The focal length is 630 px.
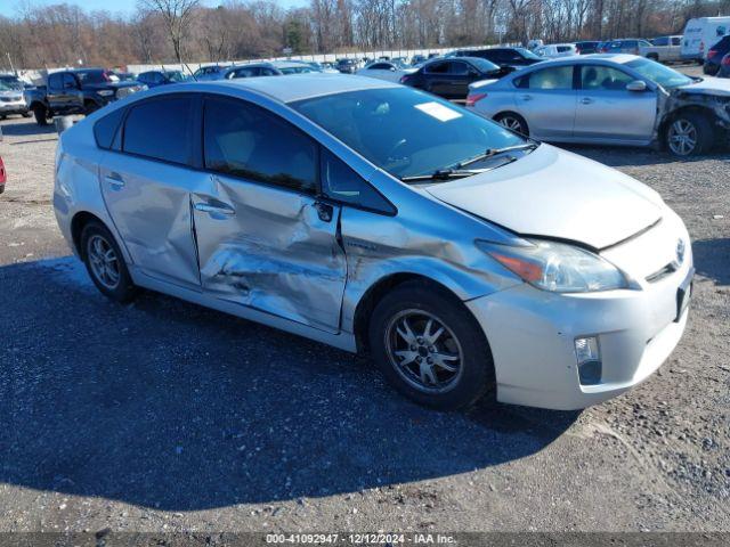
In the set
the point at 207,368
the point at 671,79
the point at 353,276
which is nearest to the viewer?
the point at 353,276

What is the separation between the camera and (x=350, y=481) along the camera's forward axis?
2891 mm

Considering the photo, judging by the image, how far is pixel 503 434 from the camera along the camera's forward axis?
3.15 metres

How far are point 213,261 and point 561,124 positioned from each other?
802 cm

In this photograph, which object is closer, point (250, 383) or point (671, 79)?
point (250, 383)

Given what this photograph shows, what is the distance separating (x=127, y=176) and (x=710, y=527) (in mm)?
4068

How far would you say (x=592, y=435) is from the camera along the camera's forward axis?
3109mm

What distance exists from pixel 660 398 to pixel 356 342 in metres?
1.67

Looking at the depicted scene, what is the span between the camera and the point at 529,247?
2.84m

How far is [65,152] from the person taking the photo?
5.10 meters

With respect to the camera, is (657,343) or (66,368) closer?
(657,343)

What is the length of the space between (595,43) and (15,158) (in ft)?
136

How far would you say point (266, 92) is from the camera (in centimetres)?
390

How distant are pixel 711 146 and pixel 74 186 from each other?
867 centimetres

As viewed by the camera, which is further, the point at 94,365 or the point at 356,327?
the point at 94,365

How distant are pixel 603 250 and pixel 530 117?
839cm

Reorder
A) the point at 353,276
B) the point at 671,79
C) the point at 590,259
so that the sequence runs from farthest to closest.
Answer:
the point at 671,79
the point at 353,276
the point at 590,259

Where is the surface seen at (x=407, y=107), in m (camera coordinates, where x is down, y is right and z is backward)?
(-1.09, 0.28, -4.12)

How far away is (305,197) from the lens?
350 cm

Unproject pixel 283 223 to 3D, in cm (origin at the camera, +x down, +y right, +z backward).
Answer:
(-28, -47, -360)

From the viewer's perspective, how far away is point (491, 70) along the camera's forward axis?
19.0m

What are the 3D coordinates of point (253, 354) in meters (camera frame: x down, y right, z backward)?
(0.53, -0.73, -4.10)

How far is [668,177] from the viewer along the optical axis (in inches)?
326
